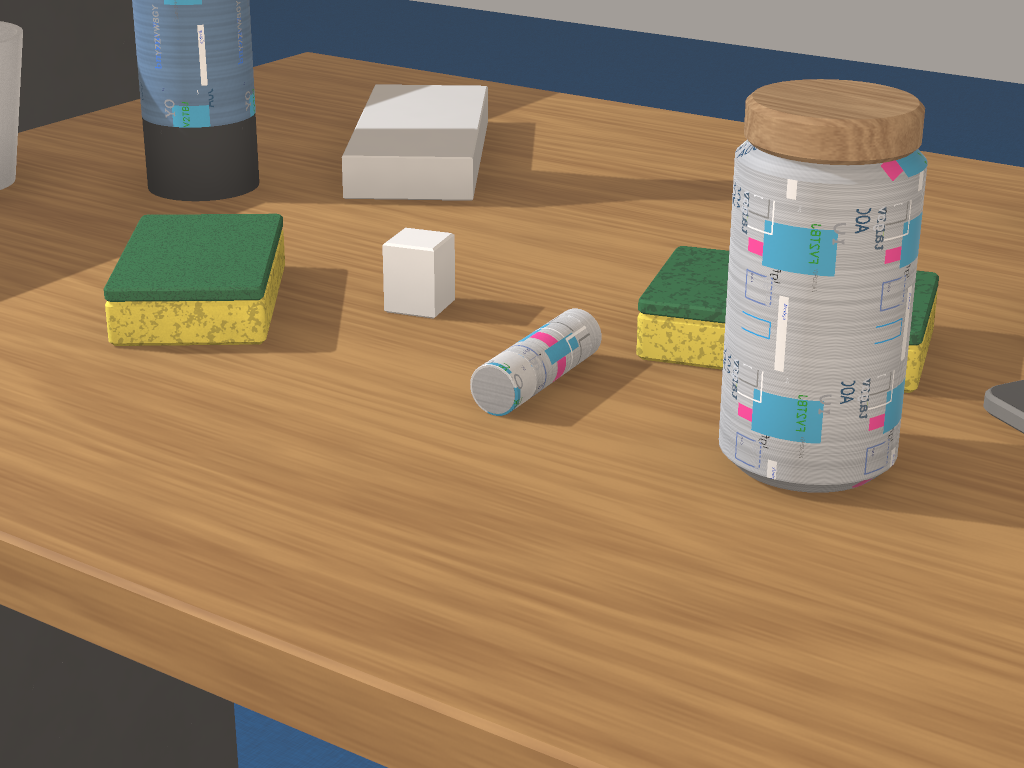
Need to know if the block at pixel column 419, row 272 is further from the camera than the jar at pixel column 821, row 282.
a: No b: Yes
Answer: b
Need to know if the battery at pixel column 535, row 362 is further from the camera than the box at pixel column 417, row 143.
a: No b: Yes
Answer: a
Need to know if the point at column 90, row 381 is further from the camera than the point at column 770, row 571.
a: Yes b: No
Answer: a
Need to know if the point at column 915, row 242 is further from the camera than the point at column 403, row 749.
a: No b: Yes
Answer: b
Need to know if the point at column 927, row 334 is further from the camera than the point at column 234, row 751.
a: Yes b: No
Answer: b
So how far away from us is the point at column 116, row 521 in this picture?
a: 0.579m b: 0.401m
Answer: a
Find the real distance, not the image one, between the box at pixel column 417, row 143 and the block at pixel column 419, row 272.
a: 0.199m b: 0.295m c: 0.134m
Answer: a
